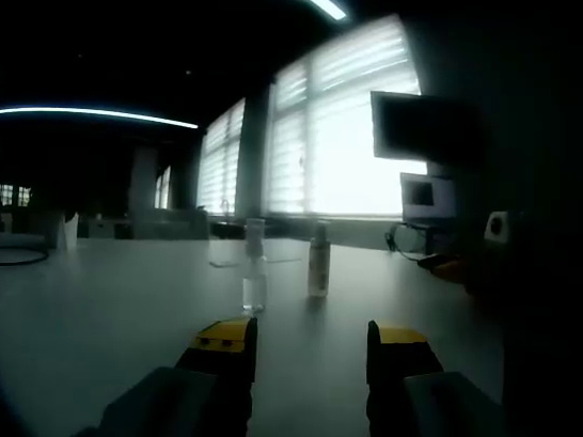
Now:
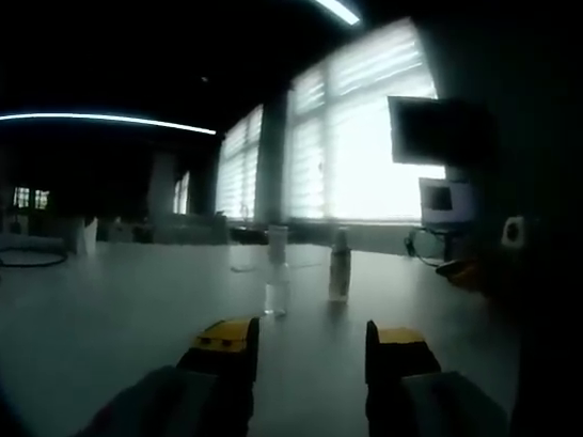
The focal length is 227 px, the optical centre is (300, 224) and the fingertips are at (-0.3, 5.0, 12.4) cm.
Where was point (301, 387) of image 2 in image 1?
[282, 384]
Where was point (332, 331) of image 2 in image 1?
[312, 327]
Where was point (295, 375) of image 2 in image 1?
[275, 372]
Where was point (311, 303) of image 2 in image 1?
[290, 298]
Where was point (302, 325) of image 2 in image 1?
[282, 320]
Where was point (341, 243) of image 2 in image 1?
[320, 237]
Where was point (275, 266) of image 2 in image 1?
[252, 260]
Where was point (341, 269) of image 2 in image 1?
[320, 263]
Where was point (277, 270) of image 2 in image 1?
[254, 265]
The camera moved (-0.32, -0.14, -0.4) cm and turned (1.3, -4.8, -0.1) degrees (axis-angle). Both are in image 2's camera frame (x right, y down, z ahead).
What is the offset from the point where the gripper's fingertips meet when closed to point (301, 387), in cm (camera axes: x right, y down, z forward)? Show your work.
In image 1: (282, 384)
Lens distortion: too large to triangulate
Estimated depth ~ 13.9 cm
Right of the camera ~ 0.1 cm
Down from the camera ~ 12.3 cm
Offset = (right, down, depth) - fingertips = (0.1, 12.3, 13.9) - (-0.3, 5.0, 12.4) = (0.4, 7.3, 1.5) cm
Is that point where the fingertips would close? no
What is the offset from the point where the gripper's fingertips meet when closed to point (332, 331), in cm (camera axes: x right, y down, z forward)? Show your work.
In image 1: (312, 327)
Lens distortion: small
Without the rotation = (312, 327) rotated by (-1.3, 4.8, 0.1) degrees = (331, 334)
Parallax in y = 334 - 331 = 3 px, too small to triangulate
Estimated depth ~ 24.3 cm
Right of the camera ~ 3.8 cm
Down from the camera ~ 12.6 cm
Offset = (right, down, depth) - fingertips = (3.8, 12.6, 24.3) - (-0.3, 5.0, 12.4) = (4.1, 7.6, 11.9) cm
Is that point where the fingertips would close? no
